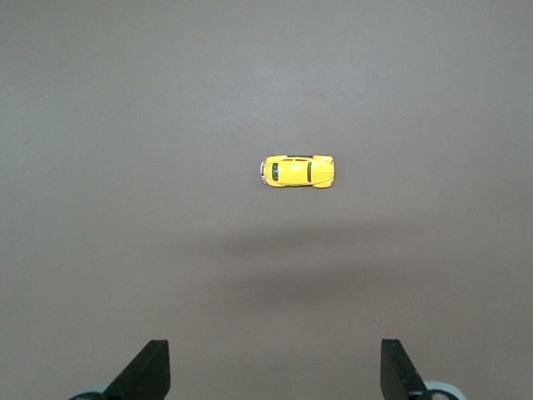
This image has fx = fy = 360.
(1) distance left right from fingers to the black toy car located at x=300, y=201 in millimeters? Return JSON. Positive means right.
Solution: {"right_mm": null}
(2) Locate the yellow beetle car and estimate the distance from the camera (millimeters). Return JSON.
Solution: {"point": [296, 172], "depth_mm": 515}
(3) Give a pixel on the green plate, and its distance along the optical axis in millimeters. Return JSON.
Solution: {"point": null, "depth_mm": null}
